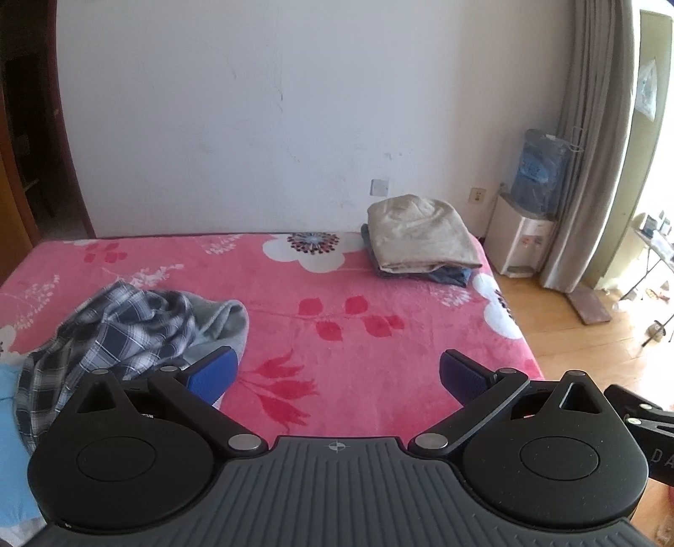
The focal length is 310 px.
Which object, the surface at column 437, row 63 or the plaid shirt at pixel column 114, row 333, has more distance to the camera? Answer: the surface at column 437, row 63
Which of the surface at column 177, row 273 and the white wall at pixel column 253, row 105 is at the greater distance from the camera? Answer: the white wall at pixel column 253, row 105
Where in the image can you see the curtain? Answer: column 590, row 147
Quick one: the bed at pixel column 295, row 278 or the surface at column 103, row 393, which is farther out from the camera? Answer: the bed at pixel column 295, row 278
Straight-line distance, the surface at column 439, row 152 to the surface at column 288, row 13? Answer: approximately 91.8 centimetres
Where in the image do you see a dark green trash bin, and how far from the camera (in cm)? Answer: I don't see any dark green trash bin in this image.
